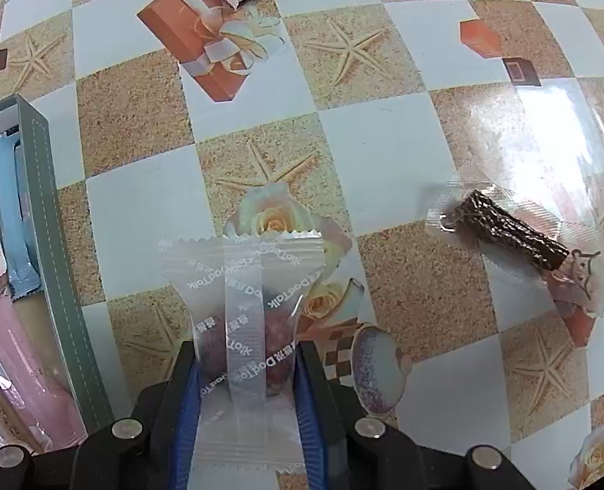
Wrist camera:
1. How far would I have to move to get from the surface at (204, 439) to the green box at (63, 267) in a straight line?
113 millimeters
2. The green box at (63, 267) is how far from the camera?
164 millimeters
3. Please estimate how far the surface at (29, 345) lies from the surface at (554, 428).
291 millimeters
